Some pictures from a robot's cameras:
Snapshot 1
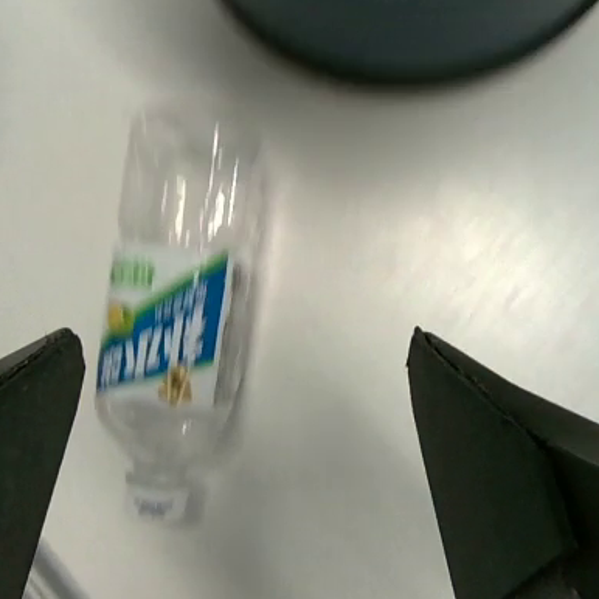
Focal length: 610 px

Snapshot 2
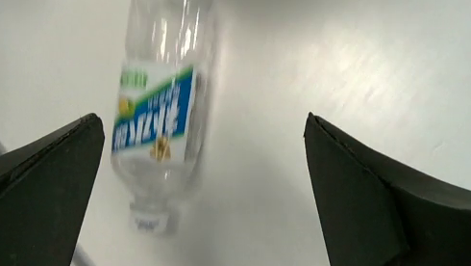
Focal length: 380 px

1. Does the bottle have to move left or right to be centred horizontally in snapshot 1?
right
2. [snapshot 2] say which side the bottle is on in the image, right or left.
left
